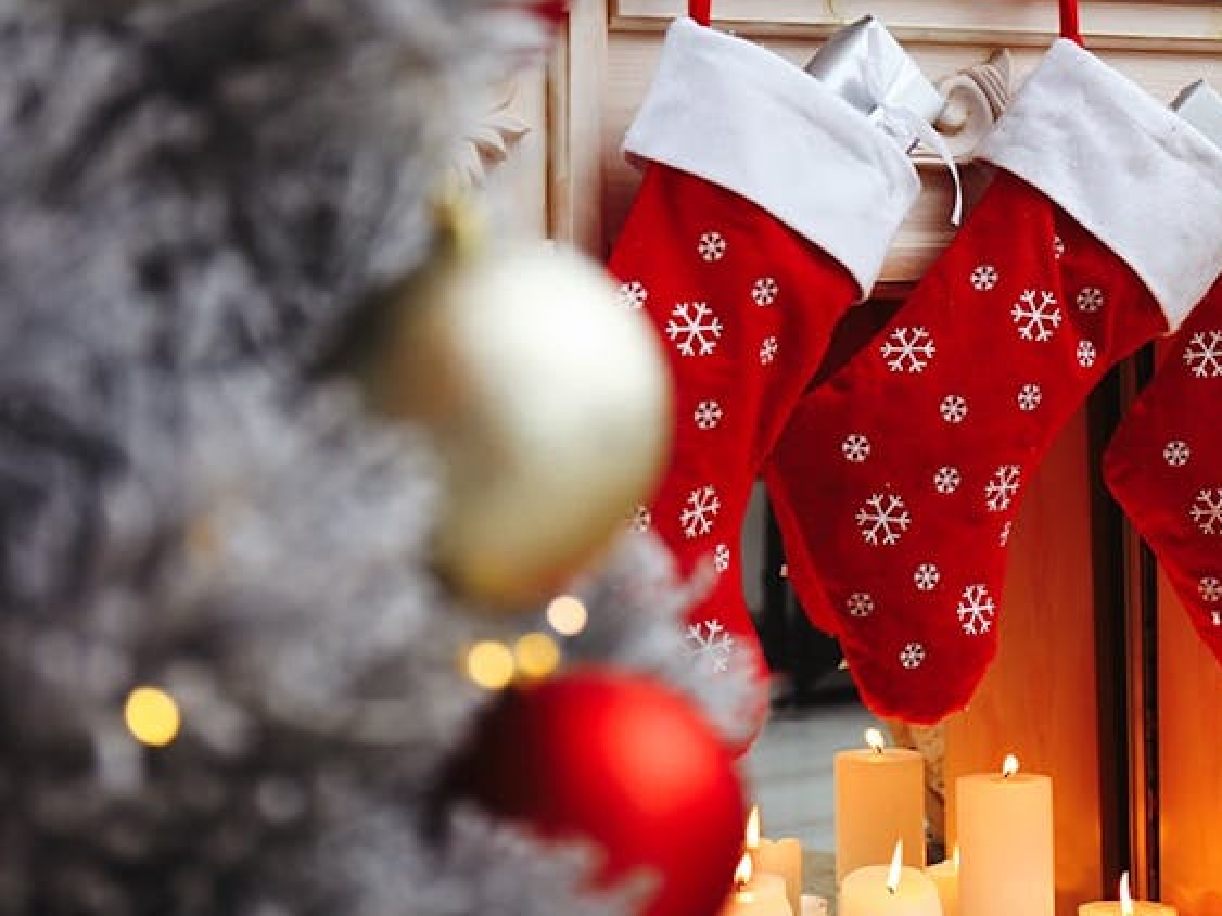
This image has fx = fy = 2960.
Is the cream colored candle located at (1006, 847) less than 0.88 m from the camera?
no
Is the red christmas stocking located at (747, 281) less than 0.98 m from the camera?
no
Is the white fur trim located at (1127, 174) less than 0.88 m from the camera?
no
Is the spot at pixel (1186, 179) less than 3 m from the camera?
yes
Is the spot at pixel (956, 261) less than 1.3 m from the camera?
no
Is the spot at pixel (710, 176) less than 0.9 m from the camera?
no
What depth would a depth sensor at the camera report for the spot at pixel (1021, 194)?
1.78 m
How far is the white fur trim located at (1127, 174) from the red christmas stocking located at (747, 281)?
0.28 m
